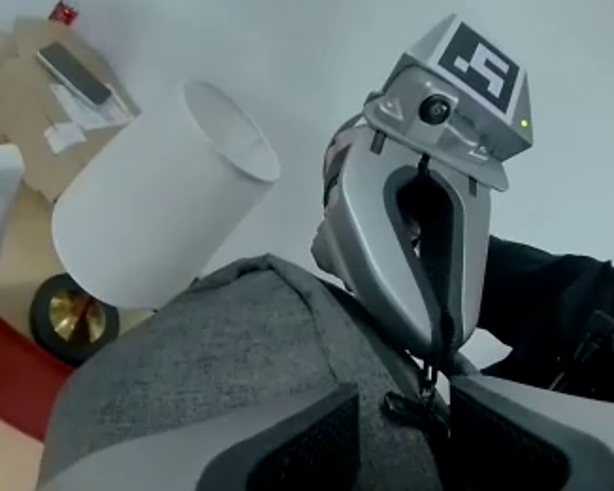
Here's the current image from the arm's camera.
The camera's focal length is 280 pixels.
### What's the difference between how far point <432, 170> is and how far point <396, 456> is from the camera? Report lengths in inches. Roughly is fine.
2 inches

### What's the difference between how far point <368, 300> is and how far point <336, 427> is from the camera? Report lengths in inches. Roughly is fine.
1 inch

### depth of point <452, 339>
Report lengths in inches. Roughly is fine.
4 inches

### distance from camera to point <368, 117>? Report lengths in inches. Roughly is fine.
5 inches

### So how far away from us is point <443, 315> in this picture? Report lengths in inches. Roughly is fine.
4 inches

